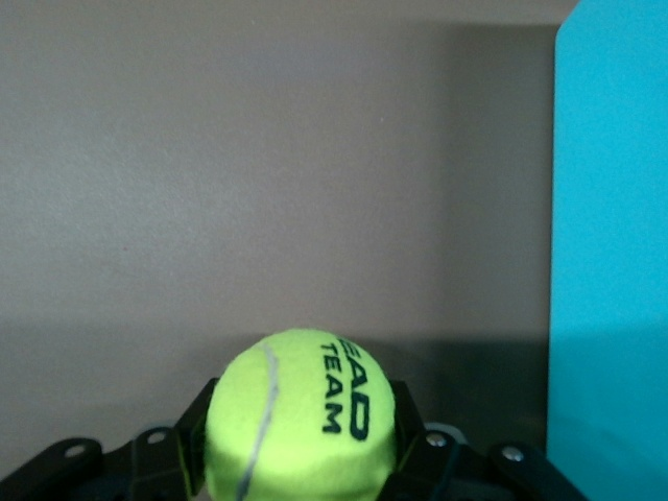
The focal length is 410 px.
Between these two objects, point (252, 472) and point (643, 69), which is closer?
point (252, 472)

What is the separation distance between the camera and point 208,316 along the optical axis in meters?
0.165

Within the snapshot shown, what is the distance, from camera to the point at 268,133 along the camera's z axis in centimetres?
17.2

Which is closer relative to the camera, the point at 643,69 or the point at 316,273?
the point at 643,69

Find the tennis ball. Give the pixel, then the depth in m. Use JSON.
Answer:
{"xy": [302, 416], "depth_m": 0.112}

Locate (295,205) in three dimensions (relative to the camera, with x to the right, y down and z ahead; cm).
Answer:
(-1.7, -2.0, 17.0)

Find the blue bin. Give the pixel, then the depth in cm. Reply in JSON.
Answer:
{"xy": [611, 261], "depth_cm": 13.6}

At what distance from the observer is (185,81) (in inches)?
6.75

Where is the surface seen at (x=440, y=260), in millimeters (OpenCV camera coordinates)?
(44, 4, 172)

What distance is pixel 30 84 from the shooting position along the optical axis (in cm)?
16.8

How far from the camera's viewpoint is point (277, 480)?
0.104m

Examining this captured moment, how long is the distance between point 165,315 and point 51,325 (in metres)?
0.046

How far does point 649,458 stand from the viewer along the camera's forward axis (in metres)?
0.115

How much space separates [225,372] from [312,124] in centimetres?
10.6

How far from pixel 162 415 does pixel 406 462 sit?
10.7 centimetres

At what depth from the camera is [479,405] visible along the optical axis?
6.65 inches

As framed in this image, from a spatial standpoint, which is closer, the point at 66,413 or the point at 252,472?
the point at 252,472

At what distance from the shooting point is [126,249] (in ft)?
0.543

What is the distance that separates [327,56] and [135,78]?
0.271 feet
